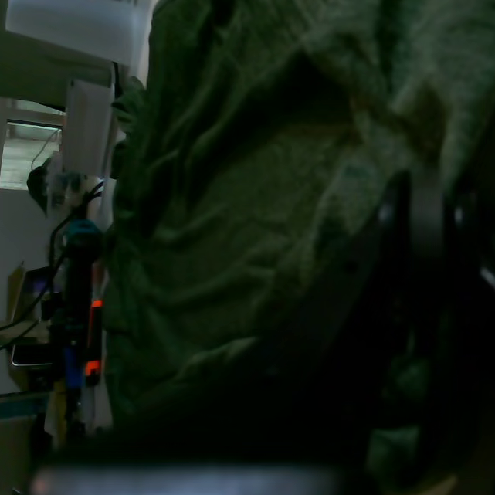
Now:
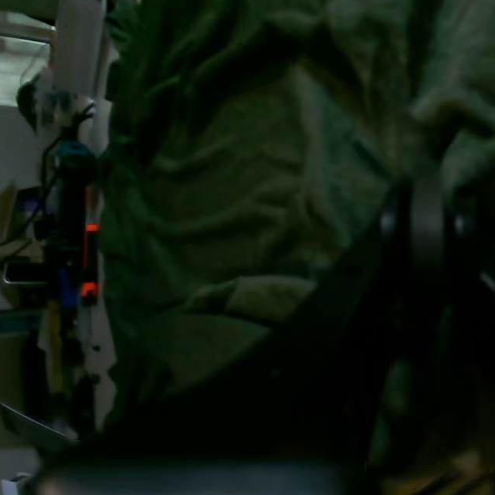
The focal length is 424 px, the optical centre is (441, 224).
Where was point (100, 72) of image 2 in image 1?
[108, 153]
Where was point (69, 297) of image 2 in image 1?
[74, 378]
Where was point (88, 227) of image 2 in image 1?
[93, 303]
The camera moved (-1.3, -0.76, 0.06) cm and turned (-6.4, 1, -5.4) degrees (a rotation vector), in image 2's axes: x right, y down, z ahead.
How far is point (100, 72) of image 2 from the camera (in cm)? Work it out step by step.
Match in image 1: (108, 153)
Lens distortion: small
With the camera's turn undone = (108, 153) rotated by (6.4, -1, 5.4) degrees = (96, 69)
Shift in x = 96 - 100 = -4 px, too small to triangulate
Estimated depth ~ 66.1 cm
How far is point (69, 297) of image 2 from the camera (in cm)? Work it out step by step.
Match in image 1: (74, 378)
Lens distortion: too large to triangulate
Estimated depth ~ 68.0 cm
